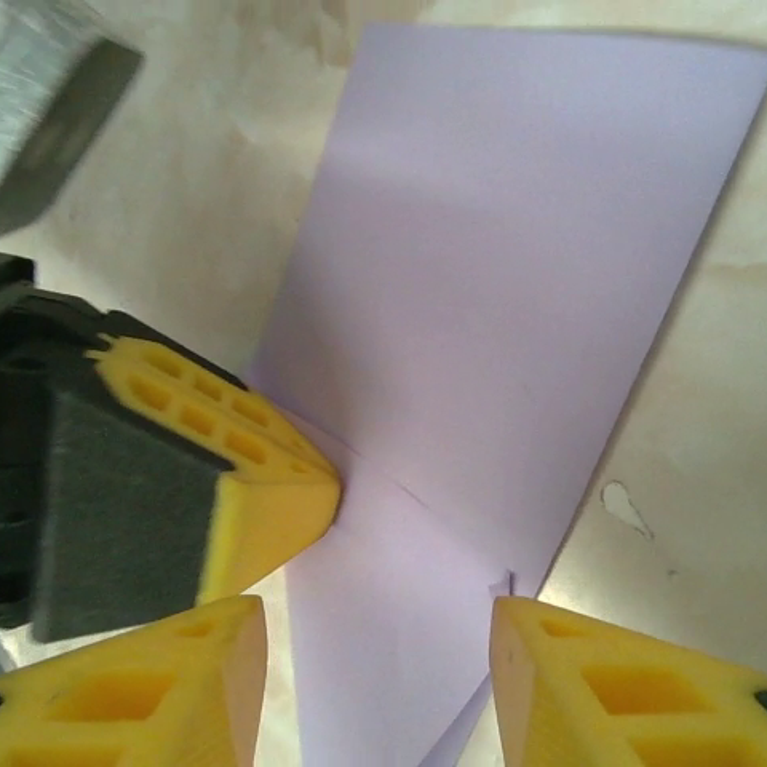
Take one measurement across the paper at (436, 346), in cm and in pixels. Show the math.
Real span: about 16.1 cm
Edges: (295, 664), (577, 34)
Apparent span = sqrt((577 - 295)^2 + (664 - 34)^2) = 690 px
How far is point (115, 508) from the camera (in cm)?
12.1
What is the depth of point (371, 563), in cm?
15.2
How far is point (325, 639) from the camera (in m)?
0.16
